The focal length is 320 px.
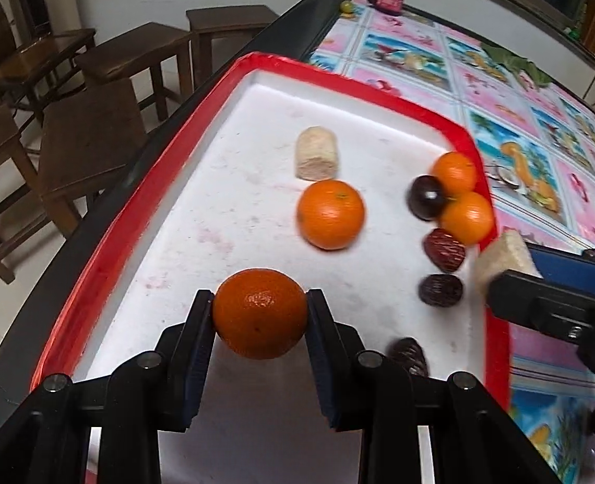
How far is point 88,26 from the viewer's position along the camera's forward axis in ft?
4.198

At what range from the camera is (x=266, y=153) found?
8.30 inches

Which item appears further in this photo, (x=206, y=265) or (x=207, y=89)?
(x=207, y=89)

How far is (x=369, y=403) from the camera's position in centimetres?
7.1

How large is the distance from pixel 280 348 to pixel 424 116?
0.229 metres

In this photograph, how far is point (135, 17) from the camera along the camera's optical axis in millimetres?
1242

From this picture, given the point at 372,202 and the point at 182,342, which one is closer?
the point at 182,342

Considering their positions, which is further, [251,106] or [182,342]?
[251,106]

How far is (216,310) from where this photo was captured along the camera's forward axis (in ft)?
0.347

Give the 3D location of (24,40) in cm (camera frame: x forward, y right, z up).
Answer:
(88.3, -128.6, 95.3)

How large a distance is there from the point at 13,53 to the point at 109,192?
4.771 feet

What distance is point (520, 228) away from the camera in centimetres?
23.4

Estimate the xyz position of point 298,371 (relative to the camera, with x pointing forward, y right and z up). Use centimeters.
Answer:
(14.3, 0.2, -6.1)

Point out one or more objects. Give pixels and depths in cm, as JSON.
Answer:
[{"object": "orange", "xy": [260, 313], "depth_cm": 10.1}, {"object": "red-rimmed tray", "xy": [497, 344], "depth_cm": 14.9}]

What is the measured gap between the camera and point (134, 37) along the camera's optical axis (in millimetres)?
863

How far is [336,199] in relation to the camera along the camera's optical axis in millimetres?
159

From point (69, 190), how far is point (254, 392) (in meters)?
0.613

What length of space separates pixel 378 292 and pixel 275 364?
0.223ft
